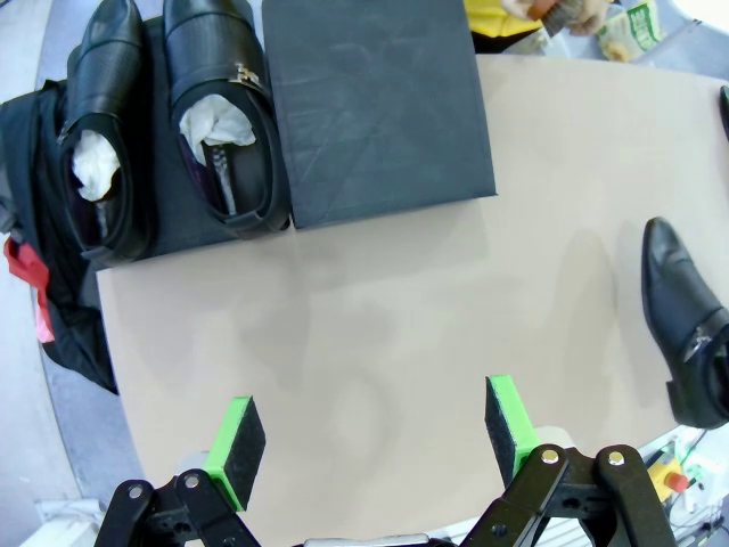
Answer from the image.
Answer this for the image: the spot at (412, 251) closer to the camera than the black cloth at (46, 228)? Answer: Yes
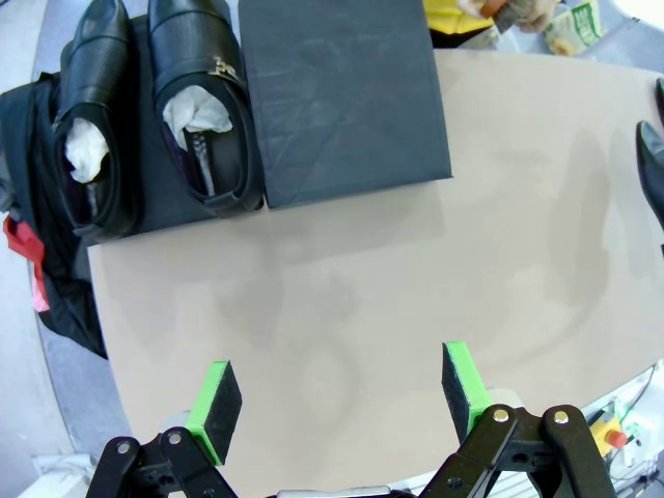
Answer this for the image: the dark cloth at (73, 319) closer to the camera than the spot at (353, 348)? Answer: No
